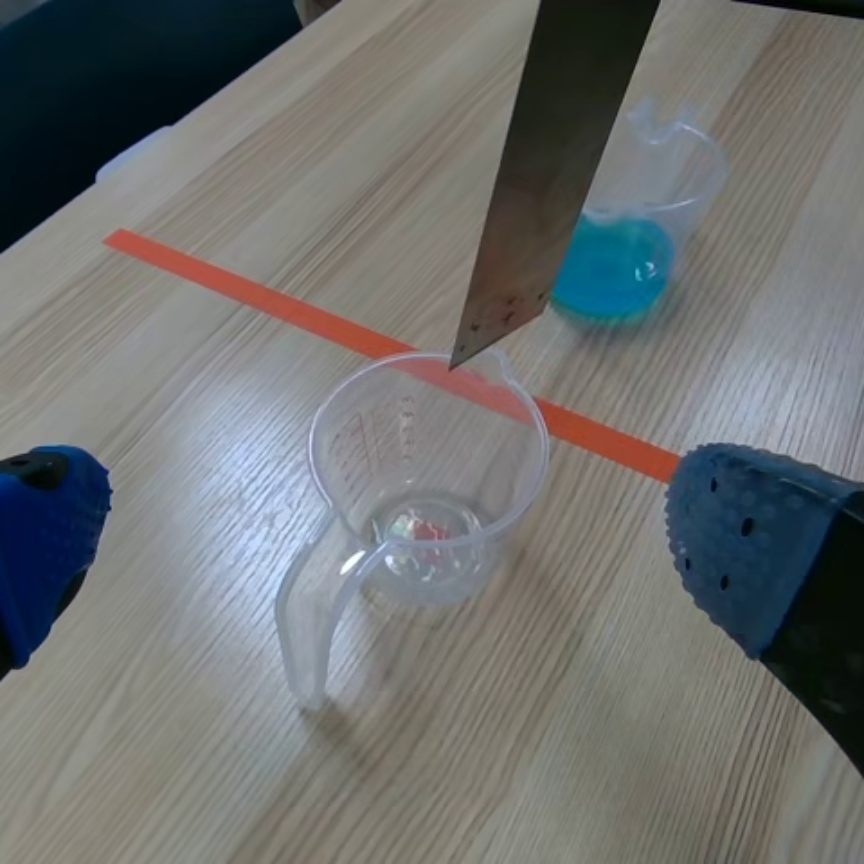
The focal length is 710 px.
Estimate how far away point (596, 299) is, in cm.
41.4
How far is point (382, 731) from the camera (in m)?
0.296
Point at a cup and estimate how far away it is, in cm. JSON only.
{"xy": [425, 454], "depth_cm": 35.6}
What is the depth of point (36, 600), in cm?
9.4
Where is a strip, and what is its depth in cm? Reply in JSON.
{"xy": [657, 463], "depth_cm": 36.1}
